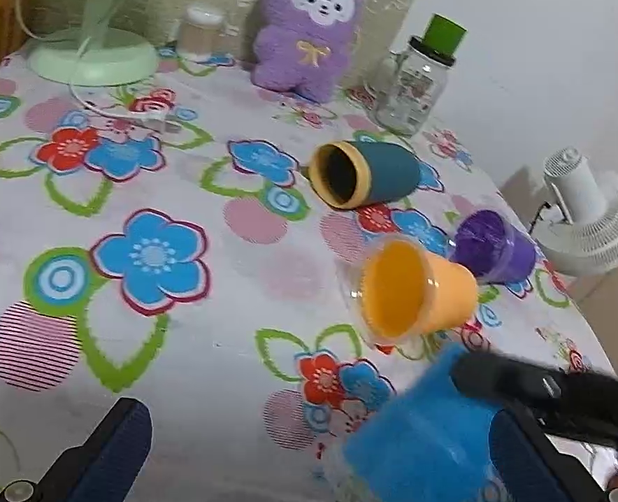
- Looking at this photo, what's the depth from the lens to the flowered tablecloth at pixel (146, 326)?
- 244 mm
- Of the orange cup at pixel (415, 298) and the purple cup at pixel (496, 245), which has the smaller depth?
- The orange cup
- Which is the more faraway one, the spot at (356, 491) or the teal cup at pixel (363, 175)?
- The teal cup at pixel (363, 175)
